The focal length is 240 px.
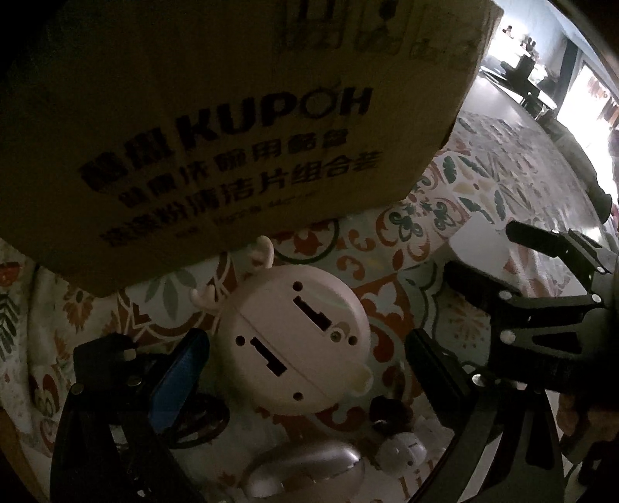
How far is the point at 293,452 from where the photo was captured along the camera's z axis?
0.086 meters

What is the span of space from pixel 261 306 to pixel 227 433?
8.1 centimetres

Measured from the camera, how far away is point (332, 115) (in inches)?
2.66

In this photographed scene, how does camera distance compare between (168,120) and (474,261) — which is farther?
(474,261)

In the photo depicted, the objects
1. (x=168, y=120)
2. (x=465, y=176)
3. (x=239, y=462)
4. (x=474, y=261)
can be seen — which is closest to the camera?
(x=168, y=120)

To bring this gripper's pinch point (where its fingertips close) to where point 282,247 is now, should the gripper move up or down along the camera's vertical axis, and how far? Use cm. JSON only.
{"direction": "up", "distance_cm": 4.4}

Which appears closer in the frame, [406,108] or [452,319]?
[406,108]

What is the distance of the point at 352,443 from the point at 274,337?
8.2cm

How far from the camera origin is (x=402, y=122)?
7.9cm

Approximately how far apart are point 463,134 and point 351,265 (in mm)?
245

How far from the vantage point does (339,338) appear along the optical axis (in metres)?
0.095

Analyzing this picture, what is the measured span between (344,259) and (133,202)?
0.116m

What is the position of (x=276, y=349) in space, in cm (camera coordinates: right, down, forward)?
(-1.2, 3.4, 9.0)

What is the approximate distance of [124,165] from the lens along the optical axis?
52 mm

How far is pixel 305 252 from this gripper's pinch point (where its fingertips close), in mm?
43

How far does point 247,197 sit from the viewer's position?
93 mm

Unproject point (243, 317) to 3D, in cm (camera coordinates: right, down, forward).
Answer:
(-2.6, 2.2, 9.2)

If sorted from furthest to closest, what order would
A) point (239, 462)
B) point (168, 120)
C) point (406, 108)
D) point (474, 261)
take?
1. point (474, 261)
2. point (239, 462)
3. point (406, 108)
4. point (168, 120)

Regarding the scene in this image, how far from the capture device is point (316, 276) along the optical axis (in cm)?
10.2

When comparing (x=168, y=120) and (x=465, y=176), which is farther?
(x=465, y=176)

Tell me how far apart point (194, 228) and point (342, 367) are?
8.7cm

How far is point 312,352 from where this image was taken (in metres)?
0.092

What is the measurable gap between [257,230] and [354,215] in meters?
0.069

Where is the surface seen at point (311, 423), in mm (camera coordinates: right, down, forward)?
(3, 86, 108)

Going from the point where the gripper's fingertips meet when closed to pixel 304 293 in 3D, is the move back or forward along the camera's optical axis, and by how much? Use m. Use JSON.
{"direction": "back", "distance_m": 0.032}

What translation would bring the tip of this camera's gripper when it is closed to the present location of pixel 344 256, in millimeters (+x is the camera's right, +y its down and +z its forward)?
(23, -39, 14)

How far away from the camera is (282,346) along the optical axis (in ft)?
0.297
